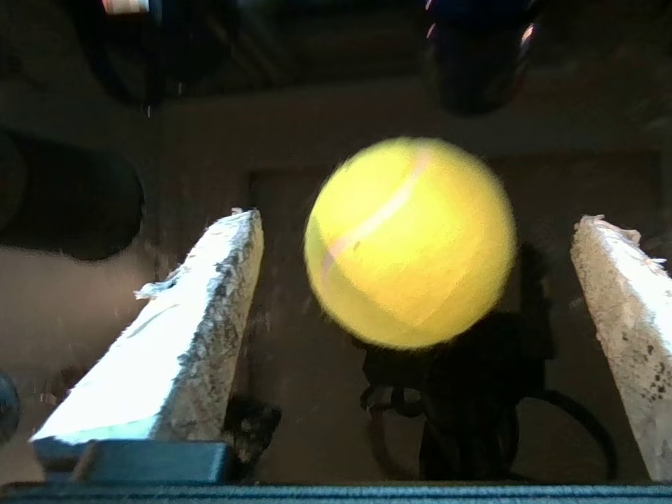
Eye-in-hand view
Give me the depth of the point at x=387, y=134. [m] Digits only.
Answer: 0.200
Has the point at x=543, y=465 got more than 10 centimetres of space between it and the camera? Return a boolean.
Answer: True
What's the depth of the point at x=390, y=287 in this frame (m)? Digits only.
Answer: 0.128
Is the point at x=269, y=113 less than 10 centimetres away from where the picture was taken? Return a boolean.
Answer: False
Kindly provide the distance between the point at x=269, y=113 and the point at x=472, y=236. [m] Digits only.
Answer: 0.127
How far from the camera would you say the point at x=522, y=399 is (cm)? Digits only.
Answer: 17.6
